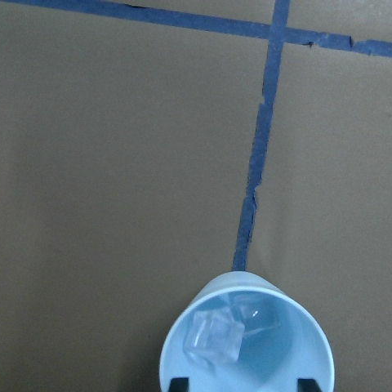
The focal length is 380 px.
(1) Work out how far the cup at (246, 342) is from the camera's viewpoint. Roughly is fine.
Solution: 10in
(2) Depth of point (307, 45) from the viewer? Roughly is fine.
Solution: 10in
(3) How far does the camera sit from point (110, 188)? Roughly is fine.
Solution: 10in
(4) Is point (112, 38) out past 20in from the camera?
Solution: Nope
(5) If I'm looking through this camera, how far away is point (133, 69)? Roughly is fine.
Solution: 10in
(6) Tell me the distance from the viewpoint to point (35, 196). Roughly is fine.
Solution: 10in
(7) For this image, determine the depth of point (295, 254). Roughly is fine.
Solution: 10in
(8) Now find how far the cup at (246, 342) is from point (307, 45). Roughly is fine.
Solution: 8in
